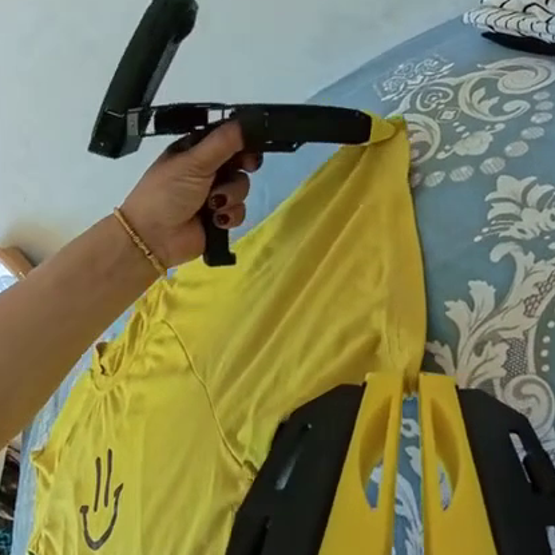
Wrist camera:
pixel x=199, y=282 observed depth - 0.481 m.
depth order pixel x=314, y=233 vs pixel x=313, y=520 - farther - Pixel x=314, y=233.
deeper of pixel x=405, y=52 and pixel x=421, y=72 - Pixel x=405, y=52.
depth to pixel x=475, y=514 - 0.055 m.
